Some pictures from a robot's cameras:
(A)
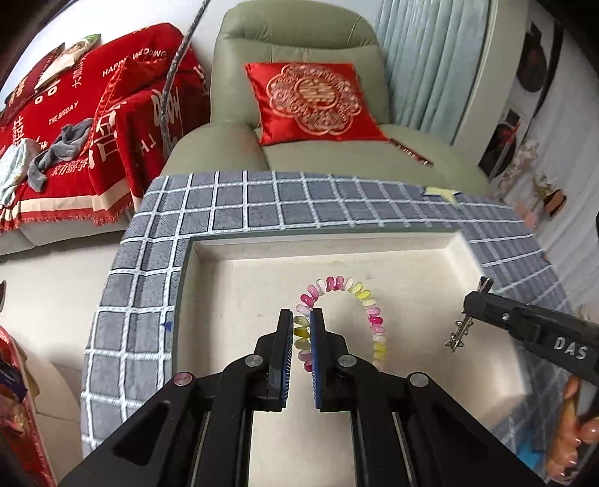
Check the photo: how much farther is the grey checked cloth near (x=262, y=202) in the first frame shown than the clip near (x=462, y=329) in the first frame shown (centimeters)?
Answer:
13.5
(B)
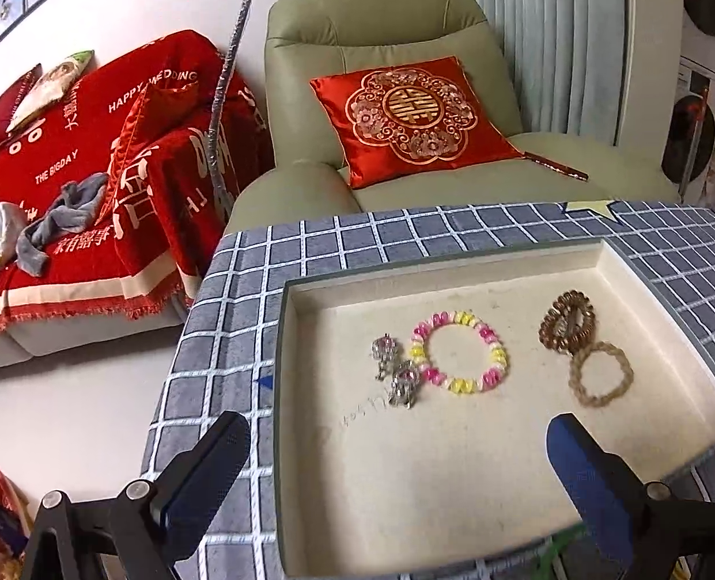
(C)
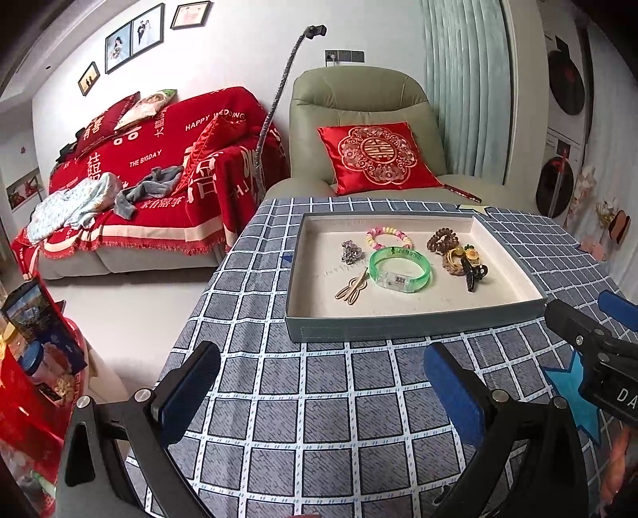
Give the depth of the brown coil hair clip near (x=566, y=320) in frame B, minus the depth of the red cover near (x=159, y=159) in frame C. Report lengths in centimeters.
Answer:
-98.2
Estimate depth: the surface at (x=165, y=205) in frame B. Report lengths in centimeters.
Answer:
66.2
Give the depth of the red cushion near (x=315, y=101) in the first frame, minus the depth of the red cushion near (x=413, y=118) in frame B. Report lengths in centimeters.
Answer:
-14.9
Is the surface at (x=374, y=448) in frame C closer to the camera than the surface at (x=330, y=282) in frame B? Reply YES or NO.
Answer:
YES
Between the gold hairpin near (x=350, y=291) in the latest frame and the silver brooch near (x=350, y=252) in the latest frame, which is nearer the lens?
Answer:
gold hairpin
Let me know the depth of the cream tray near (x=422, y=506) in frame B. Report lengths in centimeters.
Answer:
16.1
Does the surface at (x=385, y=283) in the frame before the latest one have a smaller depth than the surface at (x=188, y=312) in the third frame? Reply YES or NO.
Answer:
YES
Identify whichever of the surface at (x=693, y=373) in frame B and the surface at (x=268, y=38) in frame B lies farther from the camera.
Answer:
surface at (x=268, y=38) in frame B
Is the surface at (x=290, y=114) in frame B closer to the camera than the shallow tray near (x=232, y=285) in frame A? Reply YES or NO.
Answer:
NO
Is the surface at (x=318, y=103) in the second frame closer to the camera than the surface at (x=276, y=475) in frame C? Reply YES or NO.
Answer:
NO
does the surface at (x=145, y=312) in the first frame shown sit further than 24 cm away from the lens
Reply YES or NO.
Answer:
NO
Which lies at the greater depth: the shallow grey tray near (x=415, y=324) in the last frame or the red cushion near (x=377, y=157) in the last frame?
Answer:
red cushion
